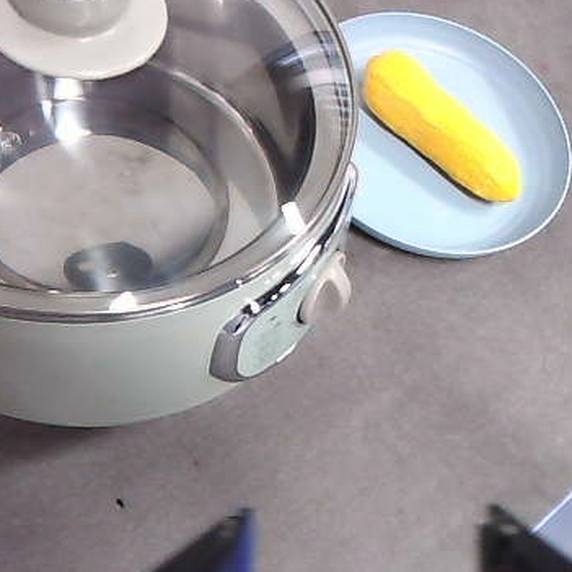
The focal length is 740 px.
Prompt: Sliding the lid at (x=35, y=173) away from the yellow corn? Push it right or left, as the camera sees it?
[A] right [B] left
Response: [B] left

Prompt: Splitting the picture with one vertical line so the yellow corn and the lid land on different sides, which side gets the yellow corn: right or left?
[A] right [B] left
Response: [A] right

